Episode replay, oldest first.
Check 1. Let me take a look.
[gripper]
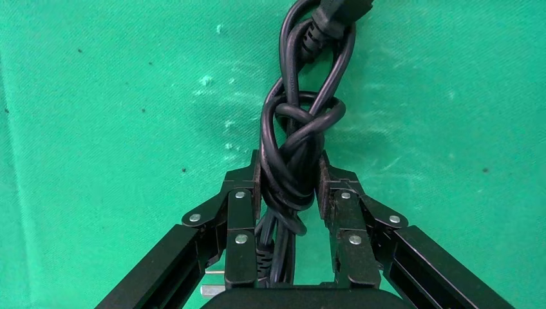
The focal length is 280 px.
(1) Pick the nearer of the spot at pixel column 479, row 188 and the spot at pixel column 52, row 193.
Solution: The spot at pixel column 479, row 188
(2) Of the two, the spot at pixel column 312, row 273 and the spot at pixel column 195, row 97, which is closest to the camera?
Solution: The spot at pixel column 195, row 97
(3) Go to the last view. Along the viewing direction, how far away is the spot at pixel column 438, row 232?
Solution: Approx. 7.5 in
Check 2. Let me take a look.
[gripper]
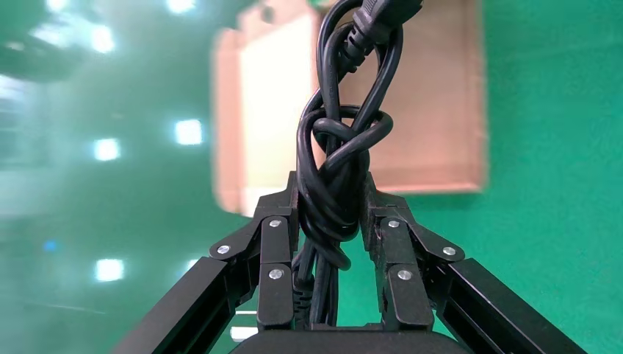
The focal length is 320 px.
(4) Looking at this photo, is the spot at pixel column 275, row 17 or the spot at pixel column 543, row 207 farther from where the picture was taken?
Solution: The spot at pixel column 275, row 17
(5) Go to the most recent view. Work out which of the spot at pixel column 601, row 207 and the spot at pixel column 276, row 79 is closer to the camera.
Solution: The spot at pixel column 601, row 207
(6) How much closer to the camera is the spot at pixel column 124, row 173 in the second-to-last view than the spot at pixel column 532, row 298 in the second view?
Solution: 5.9 in
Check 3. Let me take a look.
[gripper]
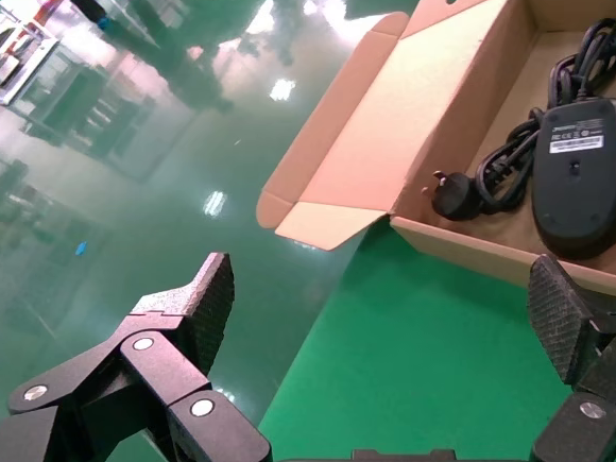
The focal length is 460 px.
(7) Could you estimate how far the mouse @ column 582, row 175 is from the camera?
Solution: Approx. 10.2 in
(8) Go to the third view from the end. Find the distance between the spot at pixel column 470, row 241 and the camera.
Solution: Approx. 7.5 in
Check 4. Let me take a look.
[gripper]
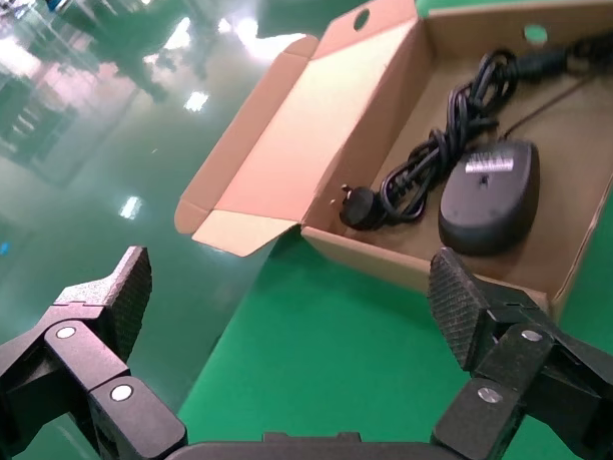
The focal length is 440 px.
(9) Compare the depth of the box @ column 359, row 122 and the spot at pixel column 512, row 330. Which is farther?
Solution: The box @ column 359, row 122
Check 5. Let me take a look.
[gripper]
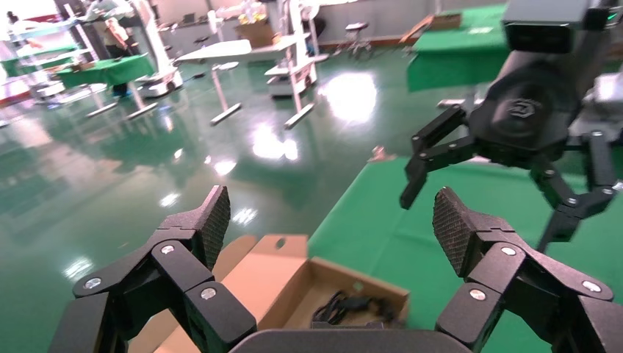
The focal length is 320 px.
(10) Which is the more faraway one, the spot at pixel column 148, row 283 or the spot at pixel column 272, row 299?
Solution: The spot at pixel column 272, row 299
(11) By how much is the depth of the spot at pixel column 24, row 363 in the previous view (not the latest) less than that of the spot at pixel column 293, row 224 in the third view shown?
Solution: 13.8 in
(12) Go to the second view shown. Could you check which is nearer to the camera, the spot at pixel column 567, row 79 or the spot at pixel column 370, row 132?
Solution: The spot at pixel column 370, row 132
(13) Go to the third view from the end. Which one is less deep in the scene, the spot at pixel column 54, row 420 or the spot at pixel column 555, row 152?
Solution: The spot at pixel column 54, row 420
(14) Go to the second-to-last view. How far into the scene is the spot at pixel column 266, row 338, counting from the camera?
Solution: Approx. 14.5 in
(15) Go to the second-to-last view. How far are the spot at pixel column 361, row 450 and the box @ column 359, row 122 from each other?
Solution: Approx. 13.5 in
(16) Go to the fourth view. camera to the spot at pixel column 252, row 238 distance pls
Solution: Approx. 15.1 in
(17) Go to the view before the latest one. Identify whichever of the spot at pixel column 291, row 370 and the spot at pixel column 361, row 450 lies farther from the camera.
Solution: The spot at pixel column 291, row 370
